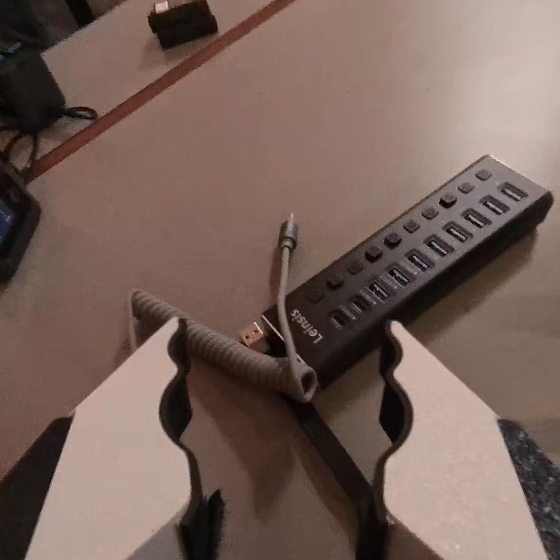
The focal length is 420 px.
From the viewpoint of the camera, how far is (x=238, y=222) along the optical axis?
30.5cm

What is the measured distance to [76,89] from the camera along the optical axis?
17.65 inches

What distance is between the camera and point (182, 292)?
0.910 ft

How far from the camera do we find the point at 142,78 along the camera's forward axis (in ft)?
1.441

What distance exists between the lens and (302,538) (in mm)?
175

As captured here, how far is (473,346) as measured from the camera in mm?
219

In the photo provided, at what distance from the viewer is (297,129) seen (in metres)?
0.354

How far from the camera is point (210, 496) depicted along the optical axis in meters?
0.194

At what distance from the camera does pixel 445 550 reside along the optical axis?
0.058 m
